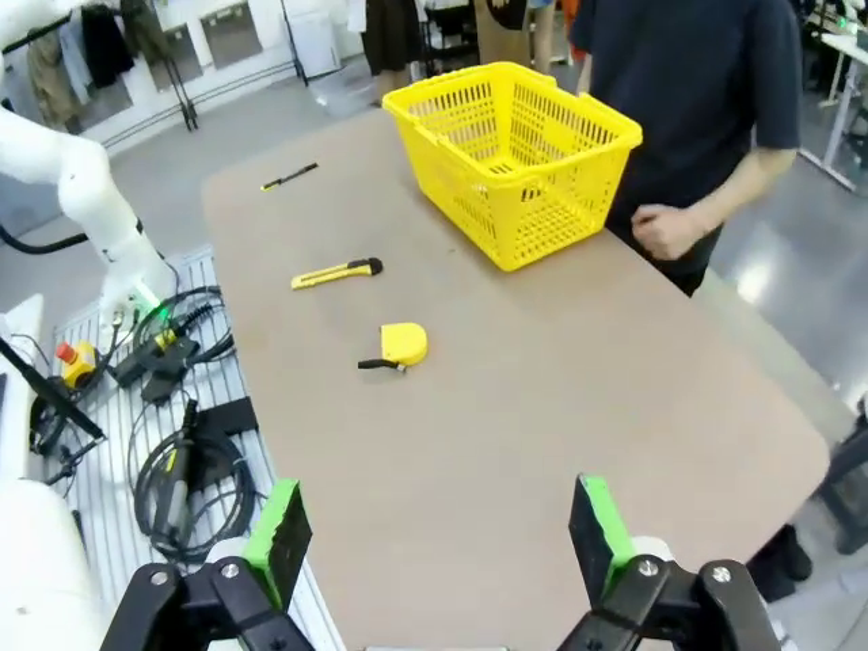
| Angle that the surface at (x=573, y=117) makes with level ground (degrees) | 83 |
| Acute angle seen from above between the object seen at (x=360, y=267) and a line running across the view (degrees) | 7 |
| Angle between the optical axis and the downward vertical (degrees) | 41 |
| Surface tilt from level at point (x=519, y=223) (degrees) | 81 |
